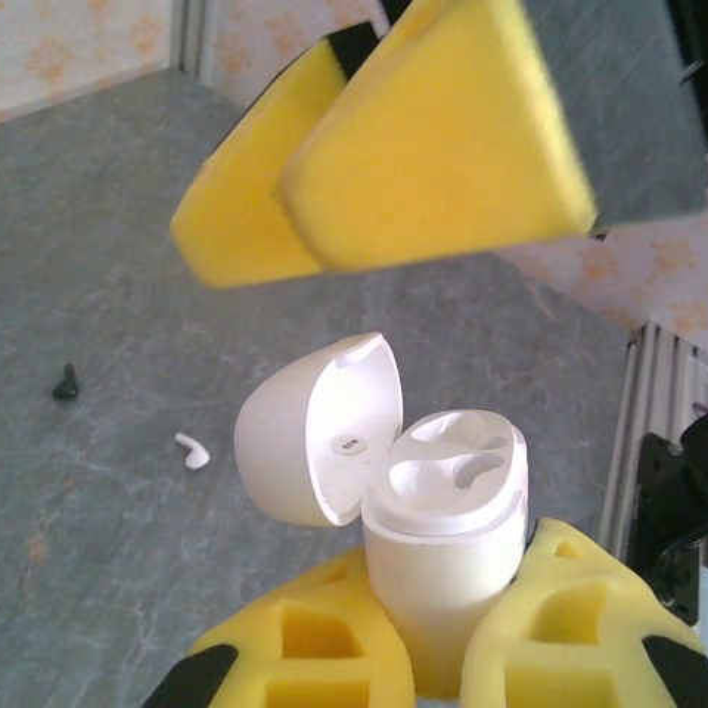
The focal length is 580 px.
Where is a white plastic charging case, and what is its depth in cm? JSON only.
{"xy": [301, 471], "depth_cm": 6.8}
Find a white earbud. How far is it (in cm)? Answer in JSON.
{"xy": [196, 457], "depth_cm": 42.2}
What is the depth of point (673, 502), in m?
0.527
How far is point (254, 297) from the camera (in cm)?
55.4
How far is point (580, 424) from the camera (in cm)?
61.4
